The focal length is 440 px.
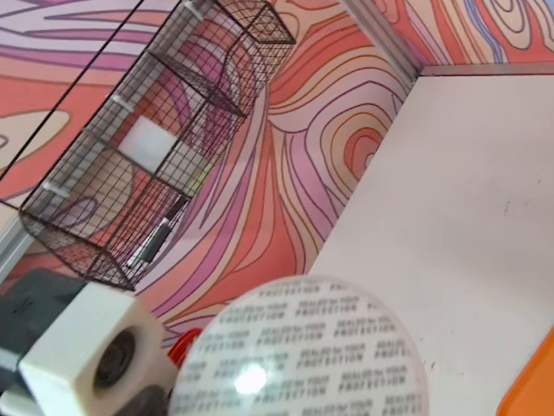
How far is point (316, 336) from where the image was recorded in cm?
10.0

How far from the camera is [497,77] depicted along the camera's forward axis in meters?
0.642

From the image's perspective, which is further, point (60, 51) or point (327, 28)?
point (327, 28)

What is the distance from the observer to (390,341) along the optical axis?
0.096 metres

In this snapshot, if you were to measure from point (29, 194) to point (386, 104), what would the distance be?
581 millimetres

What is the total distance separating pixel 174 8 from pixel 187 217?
0.294 meters

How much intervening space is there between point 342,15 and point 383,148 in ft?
0.793

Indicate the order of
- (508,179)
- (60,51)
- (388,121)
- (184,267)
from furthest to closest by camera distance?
(388,121) → (184,267) → (60,51) → (508,179)

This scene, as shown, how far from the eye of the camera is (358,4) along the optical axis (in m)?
0.772

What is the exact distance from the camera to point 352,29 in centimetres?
79.5

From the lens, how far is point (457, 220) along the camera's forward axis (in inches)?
22.71

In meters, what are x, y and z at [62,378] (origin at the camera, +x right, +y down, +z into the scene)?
(-0.060, 0.045, 0.157)

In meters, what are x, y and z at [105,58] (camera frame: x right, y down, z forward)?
(-0.220, -0.191, 0.652)

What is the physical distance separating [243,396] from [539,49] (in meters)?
0.679

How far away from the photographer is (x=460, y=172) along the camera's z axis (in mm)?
613

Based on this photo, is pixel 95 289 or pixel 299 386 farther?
pixel 95 289

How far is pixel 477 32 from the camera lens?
0.648 metres

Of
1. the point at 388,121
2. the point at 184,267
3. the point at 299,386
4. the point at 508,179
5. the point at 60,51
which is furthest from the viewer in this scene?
the point at 388,121

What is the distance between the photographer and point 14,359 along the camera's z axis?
0.539 feet

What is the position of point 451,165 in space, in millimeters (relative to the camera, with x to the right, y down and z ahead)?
(265, -59, 633)

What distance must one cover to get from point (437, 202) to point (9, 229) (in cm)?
54.7

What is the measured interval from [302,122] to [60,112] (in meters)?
0.353

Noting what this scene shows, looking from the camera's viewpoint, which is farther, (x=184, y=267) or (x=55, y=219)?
(x=184, y=267)
